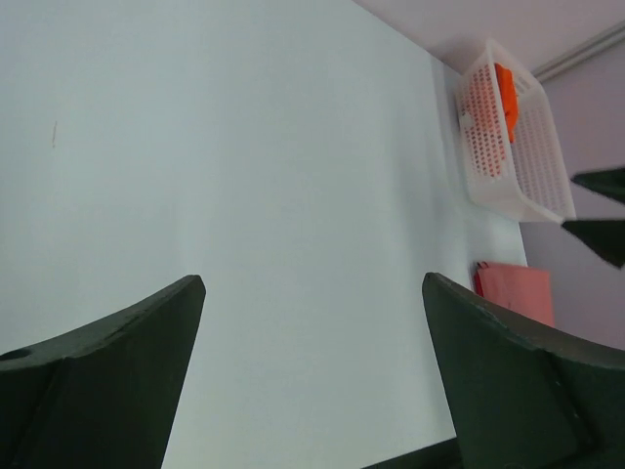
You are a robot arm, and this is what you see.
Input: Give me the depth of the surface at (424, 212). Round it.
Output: 60cm.
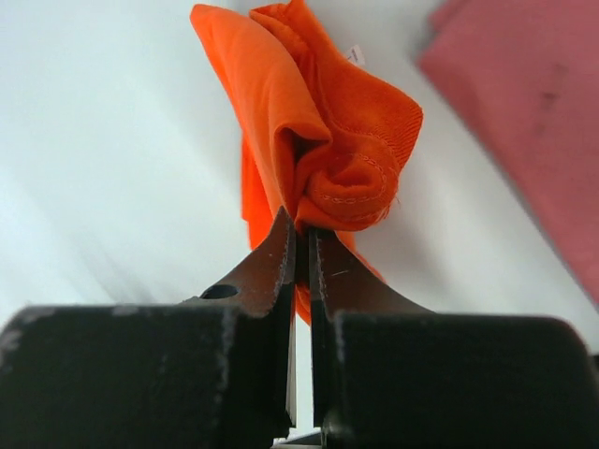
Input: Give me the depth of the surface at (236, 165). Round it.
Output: 33cm.
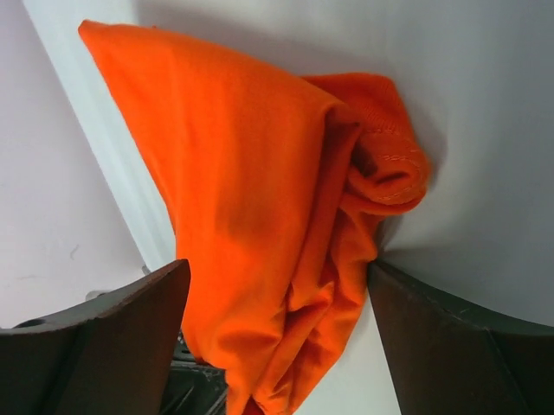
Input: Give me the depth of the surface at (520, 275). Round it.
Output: 11cm.
